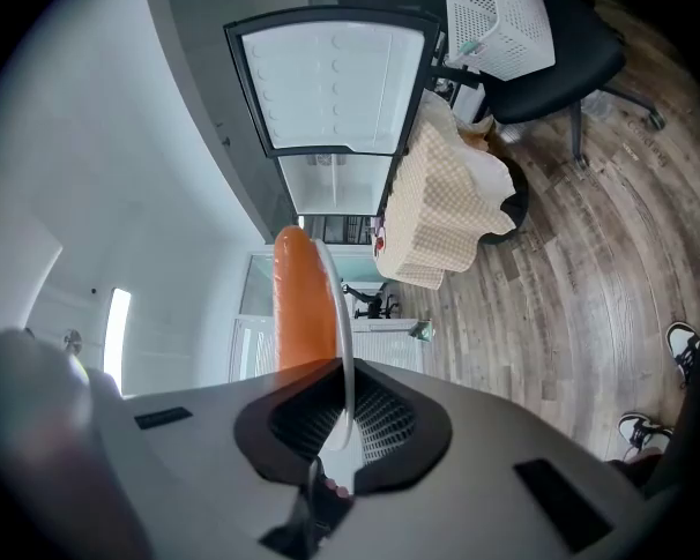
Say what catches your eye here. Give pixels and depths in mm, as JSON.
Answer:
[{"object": "carrot", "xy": [302, 305], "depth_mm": 104}, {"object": "plate", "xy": [344, 321], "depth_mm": 101}]

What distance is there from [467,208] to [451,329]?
131.3cm

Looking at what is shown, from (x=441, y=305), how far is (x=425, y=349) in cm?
64.6

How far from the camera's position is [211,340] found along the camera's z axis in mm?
1829

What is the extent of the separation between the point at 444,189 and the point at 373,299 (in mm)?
2821

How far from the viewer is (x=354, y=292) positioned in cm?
311.2

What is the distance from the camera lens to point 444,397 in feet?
0.200

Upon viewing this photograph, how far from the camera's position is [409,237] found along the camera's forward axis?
1.774 feet

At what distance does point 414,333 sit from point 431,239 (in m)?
1.668

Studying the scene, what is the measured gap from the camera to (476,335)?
1071mm

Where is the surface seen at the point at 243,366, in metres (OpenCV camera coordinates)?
(-1.297, 1.059, 1.806)

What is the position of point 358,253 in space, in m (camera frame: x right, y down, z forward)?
(0.119, -0.364, 2.363)

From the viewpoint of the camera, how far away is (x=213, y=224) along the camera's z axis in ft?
6.347

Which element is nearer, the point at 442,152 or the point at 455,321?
the point at 442,152

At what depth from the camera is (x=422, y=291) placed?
2.072m

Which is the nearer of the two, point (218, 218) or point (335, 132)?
point (335, 132)

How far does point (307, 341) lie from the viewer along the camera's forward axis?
0.104 m

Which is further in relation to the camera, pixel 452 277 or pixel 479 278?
pixel 452 277
